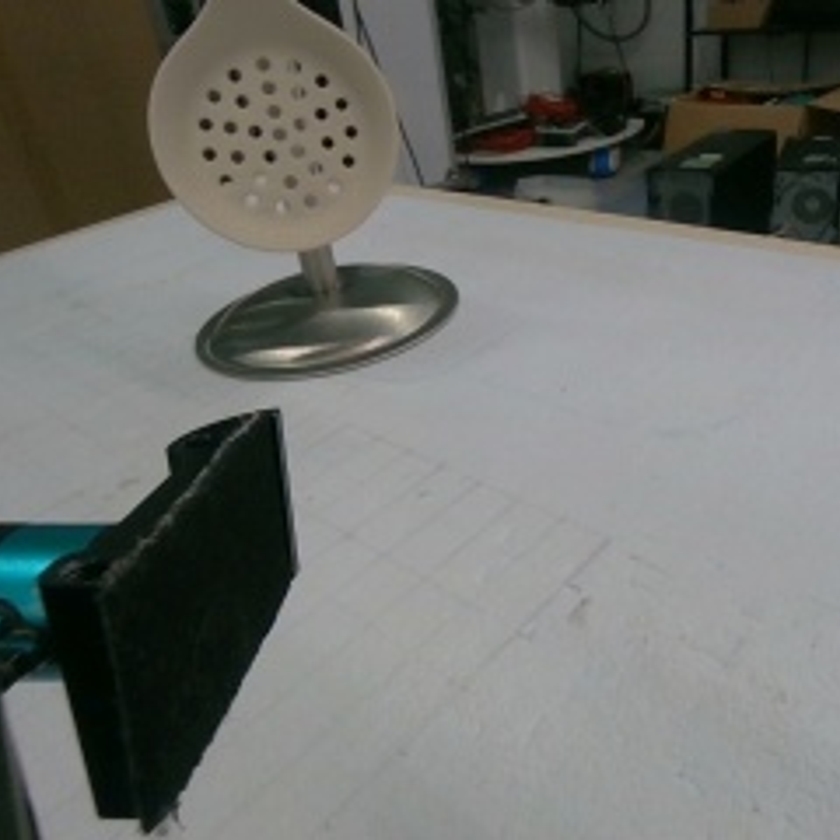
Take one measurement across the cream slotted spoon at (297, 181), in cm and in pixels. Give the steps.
Physical size ≈ 10.1 cm
Endpoints: (187, 206), (392, 160)
Size in pixels = √((392 − 187)² + (206 − 160)²) = 210 px
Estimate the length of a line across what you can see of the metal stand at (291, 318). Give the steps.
Physical size ≈ 14.3 cm
Endpoints: (199, 342), (446, 280)
Size in pixels = √((446 − 199)² + (342 − 280)²) = 255 px
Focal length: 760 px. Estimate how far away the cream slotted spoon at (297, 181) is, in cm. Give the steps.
Depth = focal length × physical size / size in pixels = 760 × 10.1 / 210 = 36.6 cm
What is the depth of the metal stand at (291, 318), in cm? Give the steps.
Depth = focal length × physical size / size in pixels = 760 × 14.3 / 255 = 42.6 cm
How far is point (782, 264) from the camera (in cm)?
43.1
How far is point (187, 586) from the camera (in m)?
0.073
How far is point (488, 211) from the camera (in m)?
0.574
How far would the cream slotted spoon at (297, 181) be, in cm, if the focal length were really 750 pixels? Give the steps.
Depth = focal length × physical size / size in pixels = 750 × 10.1 / 210 = 36.1 cm
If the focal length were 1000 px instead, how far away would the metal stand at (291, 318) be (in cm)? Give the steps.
Depth = focal length × physical size / size in pixels = 1000 × 14.3 / 255 = 56.1 cm
